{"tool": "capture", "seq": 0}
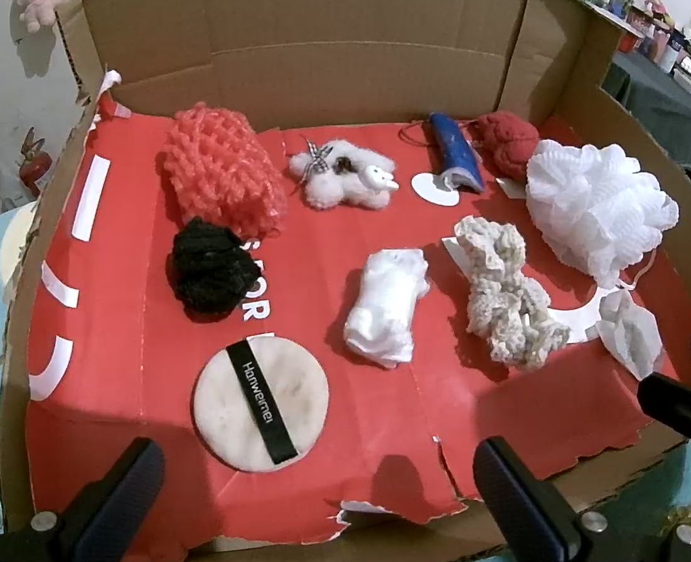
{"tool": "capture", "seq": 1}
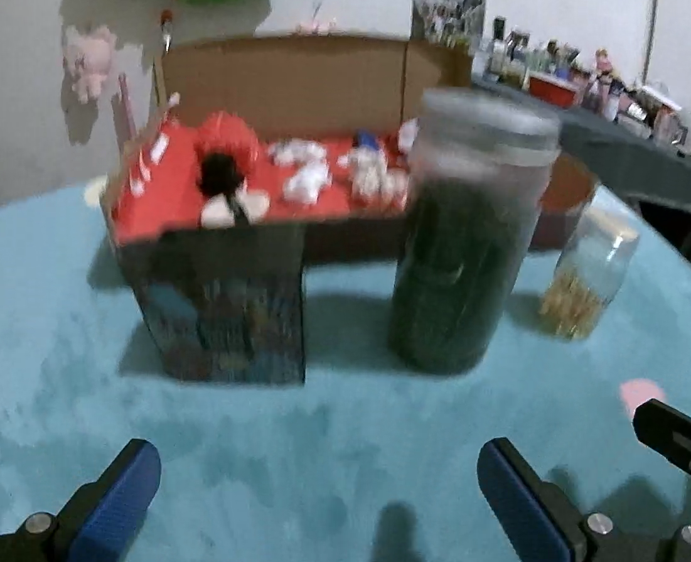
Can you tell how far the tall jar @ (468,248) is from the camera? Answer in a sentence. Measured from the camera, the tall jar @ (468,248) is 5.6 inches away.
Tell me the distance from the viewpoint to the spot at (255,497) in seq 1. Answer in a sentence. The z-distance from the camera to the spot at (255,497) in seq 1 is 5.1 inches.
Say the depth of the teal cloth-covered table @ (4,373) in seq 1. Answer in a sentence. The camera sees the teal cloth-covered table @ (4,373) in seq 1 at a depth of 6.2 inches.
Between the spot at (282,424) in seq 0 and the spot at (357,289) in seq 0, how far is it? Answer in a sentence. The actual distance between the spot at (357,289) in seq 0 and the spot at (282,424) in seq 0 is close to 3.0 inches.
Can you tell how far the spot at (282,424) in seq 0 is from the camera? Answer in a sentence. Looking through the camera, the spot at (282,424) in seq 0 is about 5.1 inches away.
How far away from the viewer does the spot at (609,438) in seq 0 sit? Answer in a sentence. The z-distance from the camera to the spot at (609,438) in seq 0 is 5.7 inches.
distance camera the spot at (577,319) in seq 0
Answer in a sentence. The range from the camera to the spot at (577,319) in seq 0 is 7.5 inches.
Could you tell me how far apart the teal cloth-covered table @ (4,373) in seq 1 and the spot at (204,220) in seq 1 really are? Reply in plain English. Straight-line distance, the teal cloth-covered table @ (4,373) in seq 1 to the spot at (204,220) in seq 1: 6.9 inches.
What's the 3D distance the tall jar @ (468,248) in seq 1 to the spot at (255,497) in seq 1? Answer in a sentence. The direct distance between the tall jar @ (468,248) in seq 1 and the spot at (255,497) in seq 1 works out to 5.0 inches.
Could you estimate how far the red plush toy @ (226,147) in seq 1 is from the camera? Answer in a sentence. The camera is separated from the red plush toy @ (226,147) in seq 1 by 12.8 inches.
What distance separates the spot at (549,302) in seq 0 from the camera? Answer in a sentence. The spot at (549,302) in seq 0 has a depth from the camera of 7.0 inches.
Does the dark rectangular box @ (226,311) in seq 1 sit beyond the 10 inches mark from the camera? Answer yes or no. no
